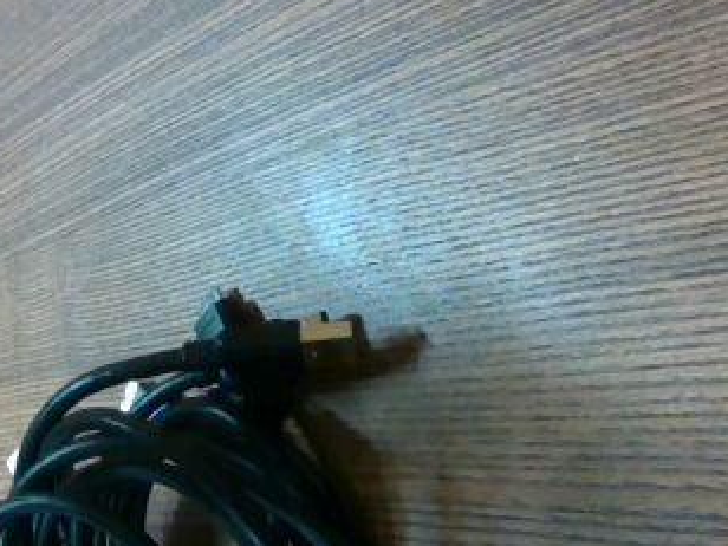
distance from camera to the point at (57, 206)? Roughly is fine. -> around 28cm
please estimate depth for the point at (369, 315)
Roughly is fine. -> around 19cm
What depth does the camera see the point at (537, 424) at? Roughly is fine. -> around 16cm
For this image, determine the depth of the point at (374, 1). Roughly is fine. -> around 19cm
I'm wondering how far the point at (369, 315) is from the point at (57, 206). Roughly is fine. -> around 15cm
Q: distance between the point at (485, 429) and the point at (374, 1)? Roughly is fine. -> around 11cm
